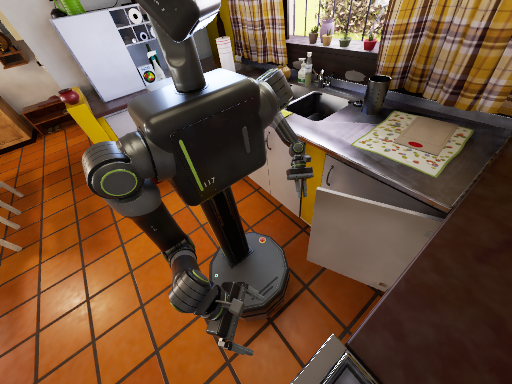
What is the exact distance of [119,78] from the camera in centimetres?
172.3

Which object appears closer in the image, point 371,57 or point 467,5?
point 467,5

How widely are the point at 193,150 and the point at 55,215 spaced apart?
2704 millimetres

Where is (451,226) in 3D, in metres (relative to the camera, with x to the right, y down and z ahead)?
(0.589, 0.104, 0.608)

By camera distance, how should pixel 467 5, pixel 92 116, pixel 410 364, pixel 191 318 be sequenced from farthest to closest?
pixel 92 116 → pixel 191 318 → pixel 467 5 → pixel 410 364

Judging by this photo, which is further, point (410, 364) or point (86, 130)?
point (86, 130)

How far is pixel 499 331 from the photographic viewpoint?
433mm

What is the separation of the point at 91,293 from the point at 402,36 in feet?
8.326

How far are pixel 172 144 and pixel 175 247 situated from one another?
364 millimetres

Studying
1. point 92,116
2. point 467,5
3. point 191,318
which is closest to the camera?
point 467,5

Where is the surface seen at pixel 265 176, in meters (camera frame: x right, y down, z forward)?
(0.079, -0.129, 1.676)

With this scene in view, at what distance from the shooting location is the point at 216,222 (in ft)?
3.155

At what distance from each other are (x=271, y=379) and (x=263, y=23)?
238.5 centimetres

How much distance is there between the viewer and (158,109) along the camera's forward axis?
1.334ft

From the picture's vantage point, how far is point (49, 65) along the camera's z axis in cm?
173.1

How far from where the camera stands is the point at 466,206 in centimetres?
64.8

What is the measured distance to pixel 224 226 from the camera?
1.015 meters

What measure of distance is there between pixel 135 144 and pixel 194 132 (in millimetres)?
118

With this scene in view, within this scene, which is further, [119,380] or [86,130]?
[86,130]

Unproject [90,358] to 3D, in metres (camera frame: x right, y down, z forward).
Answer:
(-1.036, 1.042, 1.262)

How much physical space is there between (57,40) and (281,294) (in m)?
2.648

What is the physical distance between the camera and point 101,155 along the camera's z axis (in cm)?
38.9

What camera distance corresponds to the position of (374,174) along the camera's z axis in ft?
2.644
